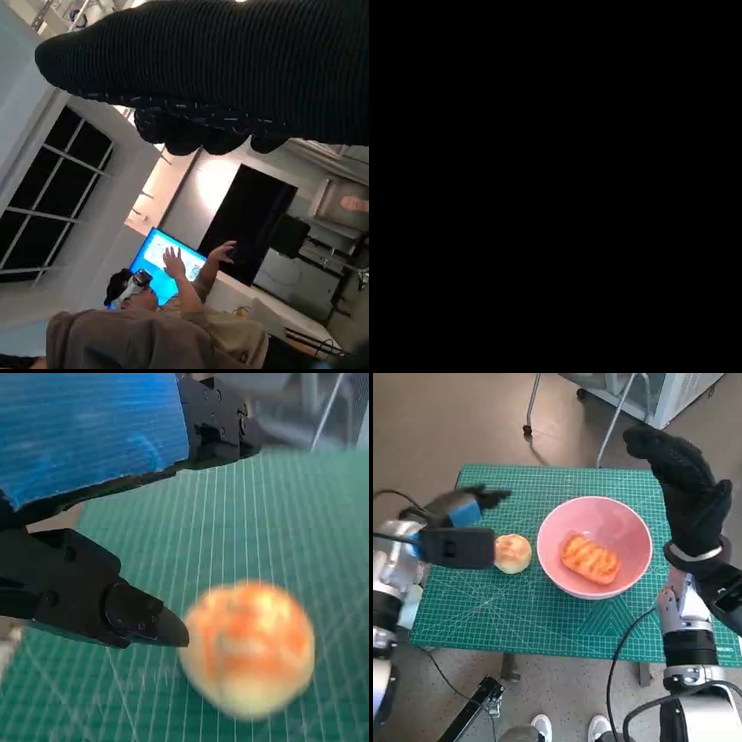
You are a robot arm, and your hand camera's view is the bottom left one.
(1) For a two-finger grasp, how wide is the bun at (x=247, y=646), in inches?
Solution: 2.9 in.
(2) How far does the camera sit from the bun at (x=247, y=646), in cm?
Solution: 16.8 cm.
